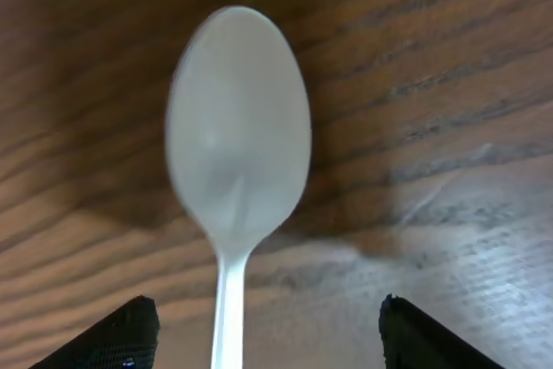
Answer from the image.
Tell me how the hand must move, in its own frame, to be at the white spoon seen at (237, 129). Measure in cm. Left 0.6 centimeters, up 4.4 centimeters, forward 2.0 centimeters.
